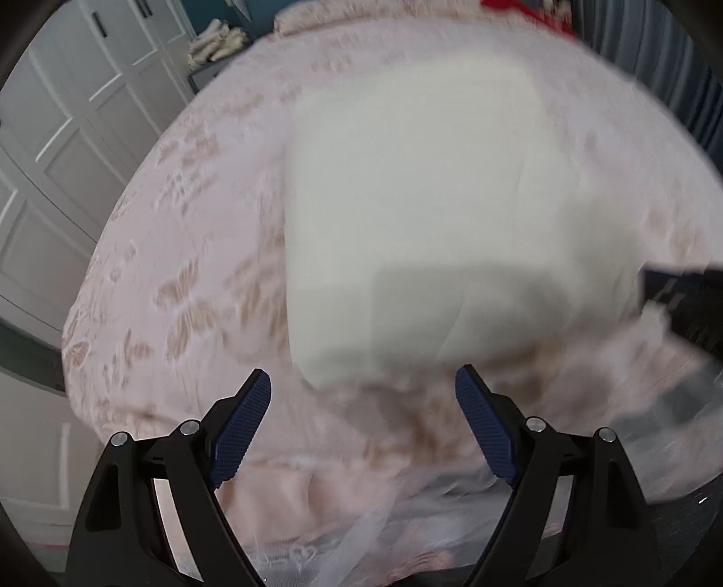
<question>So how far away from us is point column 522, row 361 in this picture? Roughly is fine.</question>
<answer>approx. 183 millimetres</answer>
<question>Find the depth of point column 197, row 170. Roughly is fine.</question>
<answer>approx. 374 millimetres</answer>
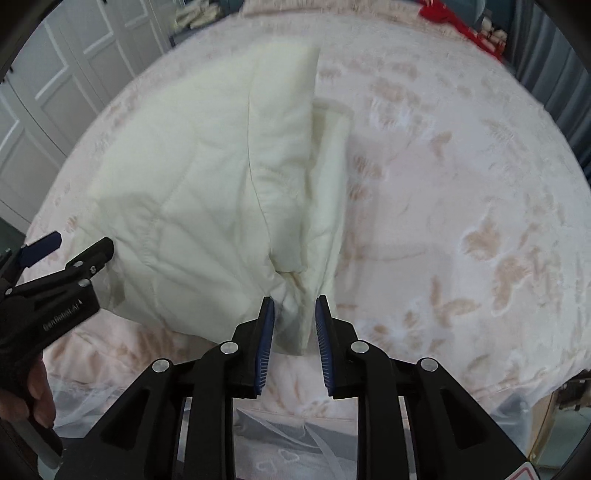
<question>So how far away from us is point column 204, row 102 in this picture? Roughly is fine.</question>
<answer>approx. 142 millimetres</answer>
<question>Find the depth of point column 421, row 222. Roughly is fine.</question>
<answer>approx. 219 millimetres</answer>
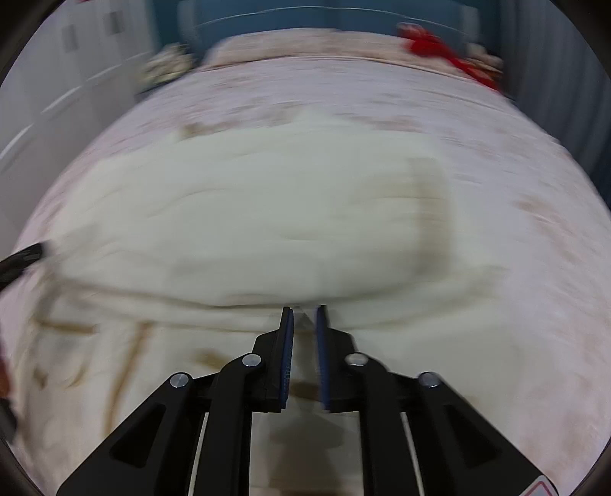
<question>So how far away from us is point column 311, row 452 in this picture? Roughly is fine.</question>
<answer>approx. 87 millimetres</answer>
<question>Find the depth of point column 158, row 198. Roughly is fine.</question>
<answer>approx. 149 millimetres</answer>
